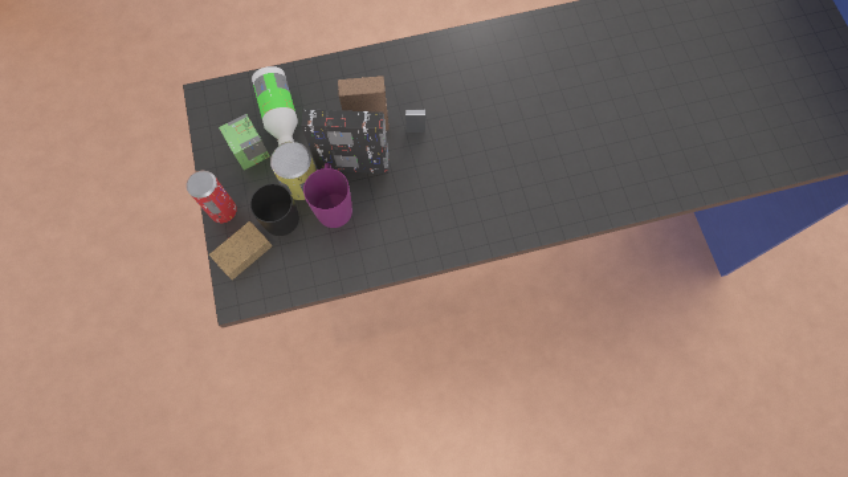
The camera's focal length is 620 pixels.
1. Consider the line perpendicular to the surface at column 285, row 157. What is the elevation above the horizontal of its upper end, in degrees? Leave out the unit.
90
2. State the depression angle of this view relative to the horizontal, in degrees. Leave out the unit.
71
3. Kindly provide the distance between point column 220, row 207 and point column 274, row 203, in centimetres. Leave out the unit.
11.1
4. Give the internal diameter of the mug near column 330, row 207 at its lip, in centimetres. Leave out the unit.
7.9
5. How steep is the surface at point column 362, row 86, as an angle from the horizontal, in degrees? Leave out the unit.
2
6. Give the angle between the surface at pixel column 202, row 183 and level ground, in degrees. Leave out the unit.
0
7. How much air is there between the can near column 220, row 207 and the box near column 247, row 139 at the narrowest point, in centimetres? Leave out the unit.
6.7
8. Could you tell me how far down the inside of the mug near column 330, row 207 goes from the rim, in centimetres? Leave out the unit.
10.3
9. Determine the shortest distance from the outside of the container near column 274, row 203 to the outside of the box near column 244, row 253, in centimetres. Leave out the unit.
1.0
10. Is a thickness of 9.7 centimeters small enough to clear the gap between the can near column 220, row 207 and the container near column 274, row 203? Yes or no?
no
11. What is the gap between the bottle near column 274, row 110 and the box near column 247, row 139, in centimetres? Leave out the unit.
1.8
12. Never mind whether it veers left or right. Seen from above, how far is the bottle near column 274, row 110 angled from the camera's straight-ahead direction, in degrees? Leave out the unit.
17
